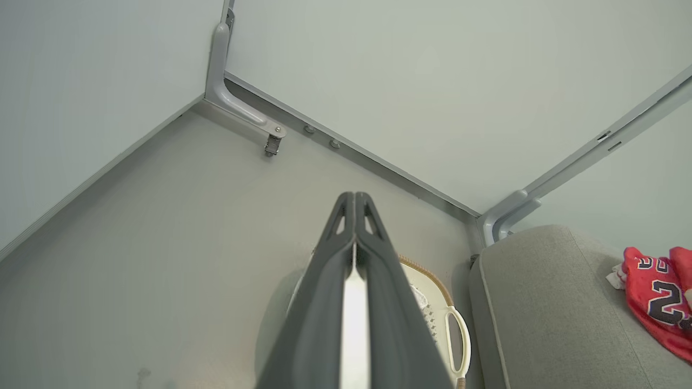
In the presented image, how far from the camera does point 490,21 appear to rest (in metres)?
0.545

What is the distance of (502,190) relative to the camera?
0.826 meters

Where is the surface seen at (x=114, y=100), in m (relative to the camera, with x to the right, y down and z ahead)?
(-0.327, -0.120, 0.360)

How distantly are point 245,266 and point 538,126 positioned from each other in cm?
78.1

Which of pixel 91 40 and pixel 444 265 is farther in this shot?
pixel 444 265

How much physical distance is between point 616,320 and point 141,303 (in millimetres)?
767

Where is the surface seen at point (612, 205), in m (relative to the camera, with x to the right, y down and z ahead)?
(0.845, 0.065, 0.798)

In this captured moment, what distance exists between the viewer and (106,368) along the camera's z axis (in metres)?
0.333

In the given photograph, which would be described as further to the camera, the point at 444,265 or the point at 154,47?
the point at 444,265

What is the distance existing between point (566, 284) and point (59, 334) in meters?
0.819

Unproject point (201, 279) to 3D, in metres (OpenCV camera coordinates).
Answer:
(-0.253, 0.165, 0.456)

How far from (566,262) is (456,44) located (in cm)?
51.2

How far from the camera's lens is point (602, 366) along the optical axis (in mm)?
380

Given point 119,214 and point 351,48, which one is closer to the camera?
point 119,214

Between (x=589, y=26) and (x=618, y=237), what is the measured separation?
768 millimetres

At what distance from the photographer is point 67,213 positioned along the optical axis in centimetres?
41.7

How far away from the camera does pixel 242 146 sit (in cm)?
68.6

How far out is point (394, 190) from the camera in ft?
2.884

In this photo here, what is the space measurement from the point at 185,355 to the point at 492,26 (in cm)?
82.9

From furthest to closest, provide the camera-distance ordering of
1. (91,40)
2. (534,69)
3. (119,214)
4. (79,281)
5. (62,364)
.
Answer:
(534,69), (119,214), (79,281), (62,364), (91,40)

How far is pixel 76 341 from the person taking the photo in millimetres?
333

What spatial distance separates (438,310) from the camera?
1.645 ft

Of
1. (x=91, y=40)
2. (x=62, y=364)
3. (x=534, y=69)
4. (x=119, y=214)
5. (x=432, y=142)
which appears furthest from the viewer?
(x=432, y=142)
